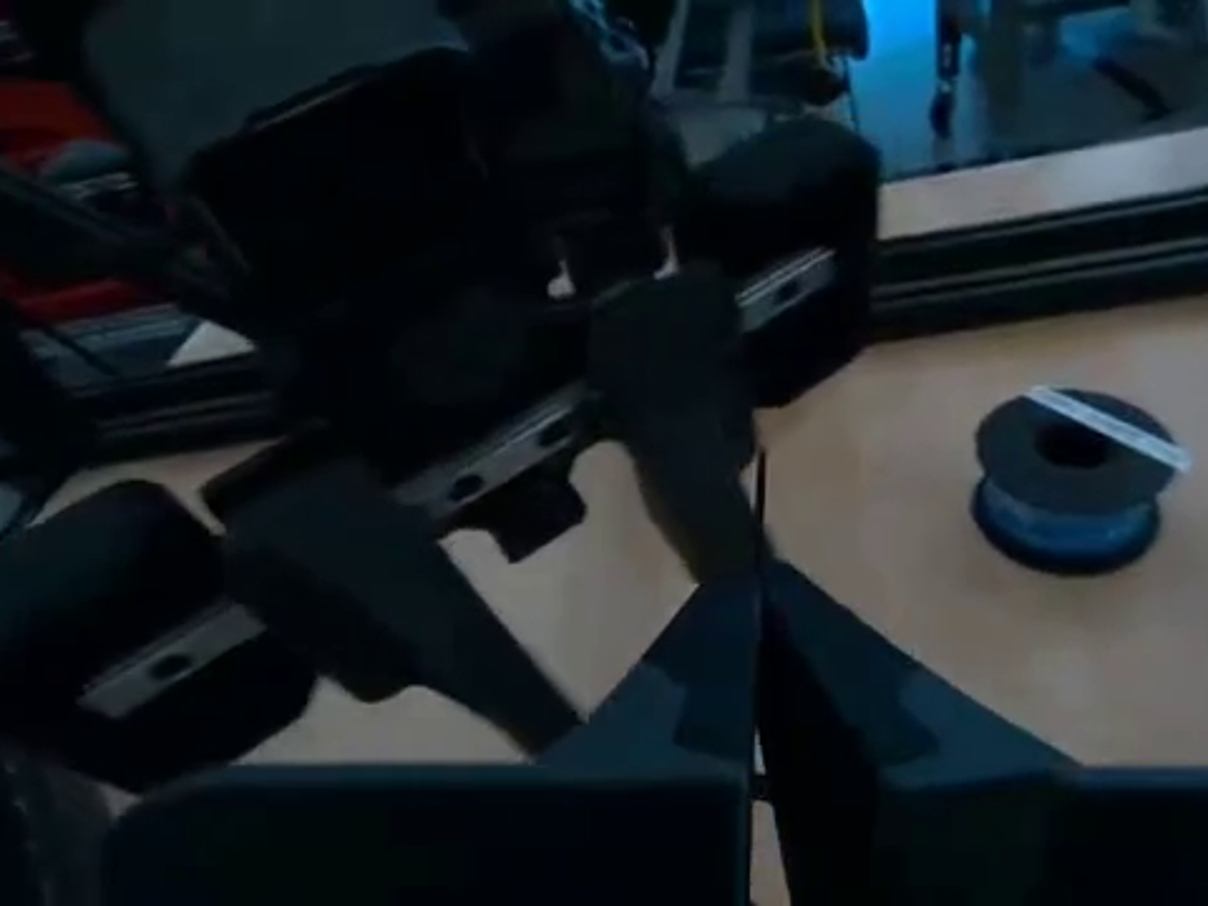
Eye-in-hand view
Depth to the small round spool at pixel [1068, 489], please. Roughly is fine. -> 28 centimeters
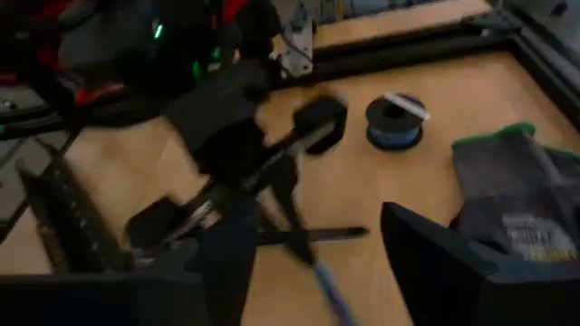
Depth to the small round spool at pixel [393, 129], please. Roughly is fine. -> 33 centimeters
